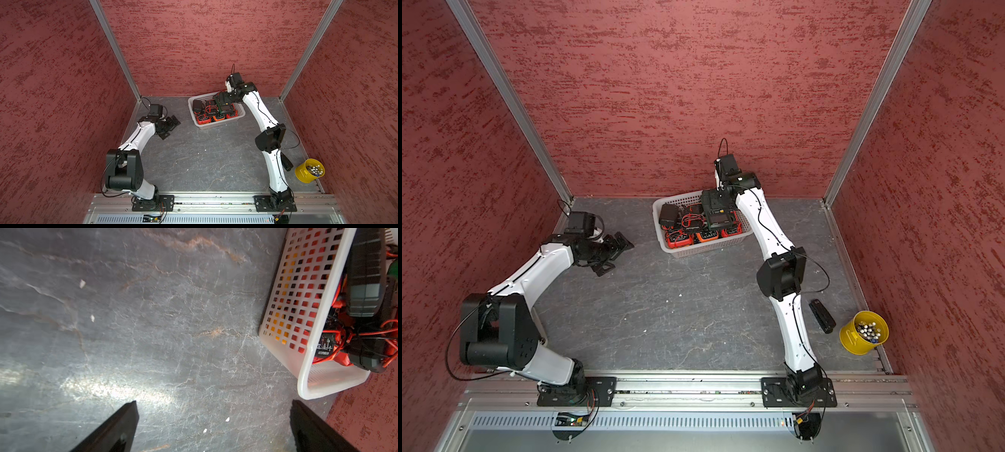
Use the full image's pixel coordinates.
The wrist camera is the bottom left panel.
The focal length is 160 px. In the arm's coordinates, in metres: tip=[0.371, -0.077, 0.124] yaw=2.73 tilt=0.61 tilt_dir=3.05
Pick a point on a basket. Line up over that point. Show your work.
Basket: at (336, 276)
Spot straight below the gripper: (159, 341)
Offset right in the image: about 0.153 m
Offset up in the image: about 0.069 m
Image right, in the arm's axes = (cos(yaw), sin(yaw)) = (cos(2.73), sin(2.73)) = (-0.916, 0.400)
Image up, in the arm's axes = (-sin(yaw), cos(yaw)) = (-0.400, -0.916)
Move = offset right * image right + offset up * image up = 0.153 * (-0.916, 0.400) + 0.069 * (-0.400, -0.916) = (-0.168, -0.002) m
Target = tip + move = (0.371, -0.077) + (-0.168, -0.002) = (0.203, -0.079) m
Distance to move = sqrt((-0.168)^2 + (-0.002)^2) = 0.168 m
Lined up before moving (within 0.02 m)? 0.168 >= 0.02, so no
